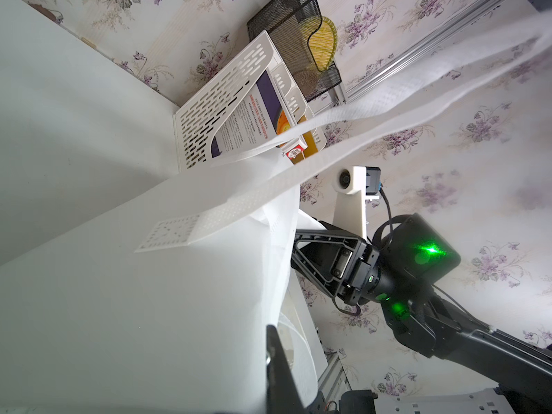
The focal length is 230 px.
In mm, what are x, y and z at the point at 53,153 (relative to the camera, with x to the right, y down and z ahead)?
(-286, -65, 277)

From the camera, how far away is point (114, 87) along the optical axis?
1.375ft

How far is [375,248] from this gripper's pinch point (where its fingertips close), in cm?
19.3

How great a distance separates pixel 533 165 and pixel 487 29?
41.2 centimetres

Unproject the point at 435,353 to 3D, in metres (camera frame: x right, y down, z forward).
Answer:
(0.198, 0.172, 0.307)

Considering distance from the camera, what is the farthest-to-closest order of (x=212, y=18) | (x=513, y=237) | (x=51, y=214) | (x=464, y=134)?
1. (x=464, y=134)
2. (x=513, y=237)
3. (x=212, y=18)
4. (x=51, y=214)

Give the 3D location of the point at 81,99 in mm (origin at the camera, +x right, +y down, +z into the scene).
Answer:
(-310, -160, 347)

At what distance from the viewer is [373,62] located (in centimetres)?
80.4

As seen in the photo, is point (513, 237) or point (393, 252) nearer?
point (393, 252)

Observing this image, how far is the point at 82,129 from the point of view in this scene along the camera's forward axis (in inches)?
12.88

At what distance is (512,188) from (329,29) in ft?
2.167

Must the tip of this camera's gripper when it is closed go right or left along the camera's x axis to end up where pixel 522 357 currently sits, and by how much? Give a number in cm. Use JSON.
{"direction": "right", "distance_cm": 31.3}

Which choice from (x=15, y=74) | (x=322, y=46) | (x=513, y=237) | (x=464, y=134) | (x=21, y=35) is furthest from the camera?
(x=464, y=134)

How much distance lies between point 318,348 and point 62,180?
70.9cm

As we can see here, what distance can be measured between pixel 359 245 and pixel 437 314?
6.64 inches

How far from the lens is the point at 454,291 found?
28.88 inches

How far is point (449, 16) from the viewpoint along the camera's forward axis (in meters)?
0.757

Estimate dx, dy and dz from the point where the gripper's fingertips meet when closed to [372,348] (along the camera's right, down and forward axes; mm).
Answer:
(313, 376, 675)

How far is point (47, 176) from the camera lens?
0.853 ft

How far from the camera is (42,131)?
277mm

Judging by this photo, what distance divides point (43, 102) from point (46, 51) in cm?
10.5

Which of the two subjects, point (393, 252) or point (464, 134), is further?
point (464, 134)

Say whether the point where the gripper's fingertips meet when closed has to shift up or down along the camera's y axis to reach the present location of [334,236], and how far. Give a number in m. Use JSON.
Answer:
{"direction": "up", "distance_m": 0.022}

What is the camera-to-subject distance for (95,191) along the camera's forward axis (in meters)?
0.304

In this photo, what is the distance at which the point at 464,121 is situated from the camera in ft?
2.503

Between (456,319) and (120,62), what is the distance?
2.434 feet

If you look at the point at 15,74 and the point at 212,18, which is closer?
the point at 15,74
